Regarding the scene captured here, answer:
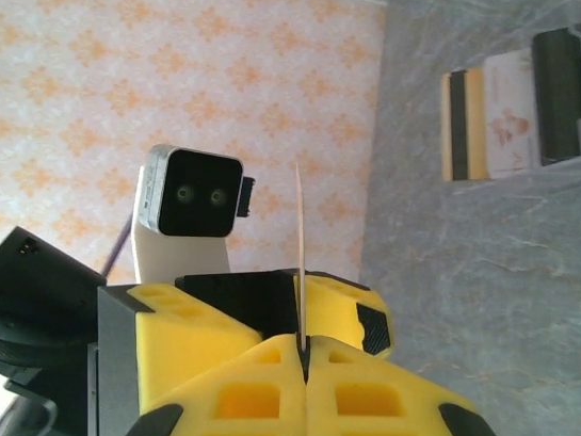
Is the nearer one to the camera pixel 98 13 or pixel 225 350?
pixel 225 350

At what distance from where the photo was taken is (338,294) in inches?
7.39

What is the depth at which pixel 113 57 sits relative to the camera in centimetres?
66.8

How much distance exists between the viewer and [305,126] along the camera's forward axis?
72.6 cm

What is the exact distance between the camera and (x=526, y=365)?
0.31 m

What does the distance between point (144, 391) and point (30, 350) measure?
0.14 metres

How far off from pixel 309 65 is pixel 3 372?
2.050ft

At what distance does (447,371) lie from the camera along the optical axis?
0.41 meters

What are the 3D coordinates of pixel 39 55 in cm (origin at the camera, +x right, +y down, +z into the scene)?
(-39.0, -25.3, 65.1)

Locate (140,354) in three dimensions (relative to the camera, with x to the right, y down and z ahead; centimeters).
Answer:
(-4.3, 3.9, 12.2)

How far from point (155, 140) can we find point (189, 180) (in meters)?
0.53

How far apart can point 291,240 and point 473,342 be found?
41.0 centimetres

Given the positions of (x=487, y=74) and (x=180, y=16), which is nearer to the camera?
(x=487, y=74)

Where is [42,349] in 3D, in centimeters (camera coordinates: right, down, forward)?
(-13.1, 6.9, 22.7)

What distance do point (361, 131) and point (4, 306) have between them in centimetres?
62.6

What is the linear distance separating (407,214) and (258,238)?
0.968 ft

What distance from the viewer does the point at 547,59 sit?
0.818ft

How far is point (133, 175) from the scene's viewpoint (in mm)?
689

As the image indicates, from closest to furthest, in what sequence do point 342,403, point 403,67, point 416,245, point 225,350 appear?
point 342,403 → point 225,350 → point 416,245 → point 403,67

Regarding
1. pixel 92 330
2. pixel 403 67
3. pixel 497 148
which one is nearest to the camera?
pixel 92 330

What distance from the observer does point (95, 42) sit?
0.66 metres

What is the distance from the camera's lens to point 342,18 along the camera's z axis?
71.9 cm

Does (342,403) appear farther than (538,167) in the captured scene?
No
